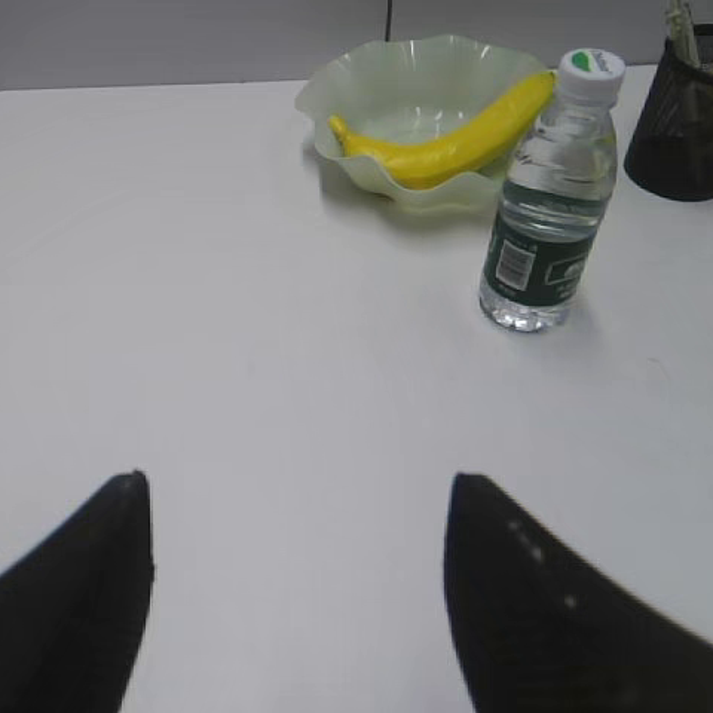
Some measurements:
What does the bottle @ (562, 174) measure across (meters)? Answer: 0.055
